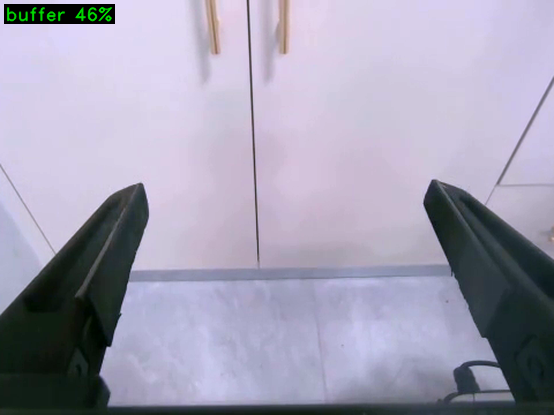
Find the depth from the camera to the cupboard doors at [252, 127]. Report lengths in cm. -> 54.2 centimeters
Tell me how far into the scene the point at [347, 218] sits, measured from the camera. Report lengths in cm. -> 67.7 centimeters
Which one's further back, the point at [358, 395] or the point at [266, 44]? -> The point at [358, 395]
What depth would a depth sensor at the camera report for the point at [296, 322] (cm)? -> 79.2 centimeters
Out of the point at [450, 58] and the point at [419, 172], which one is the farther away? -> The point at [419, 172]
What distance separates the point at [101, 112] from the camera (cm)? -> 51.2 centimeters
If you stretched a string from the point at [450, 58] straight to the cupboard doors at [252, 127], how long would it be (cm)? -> 27.3 centimeters
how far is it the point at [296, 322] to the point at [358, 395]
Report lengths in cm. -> 18.0 centimeters
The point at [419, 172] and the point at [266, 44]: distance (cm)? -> 31.8 centimeters
